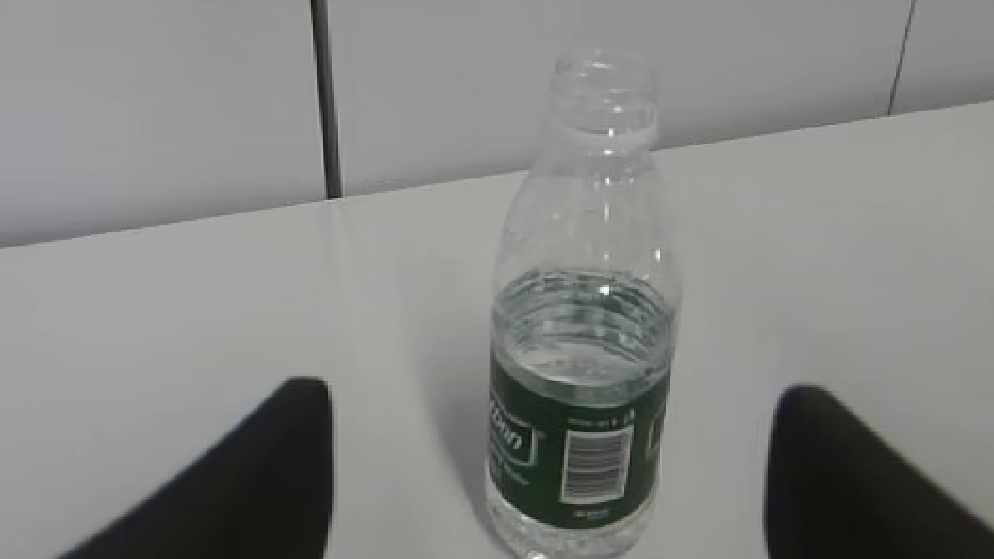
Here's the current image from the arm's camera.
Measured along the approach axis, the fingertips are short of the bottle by 13.7 cm.
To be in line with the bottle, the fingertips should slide 0.8 cm to the right.
